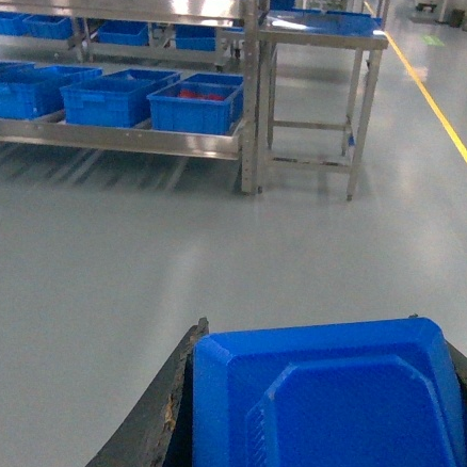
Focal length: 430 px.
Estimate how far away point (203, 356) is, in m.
0.073
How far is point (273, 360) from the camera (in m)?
0.067
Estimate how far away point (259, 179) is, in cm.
221.7
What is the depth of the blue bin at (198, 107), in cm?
186.0
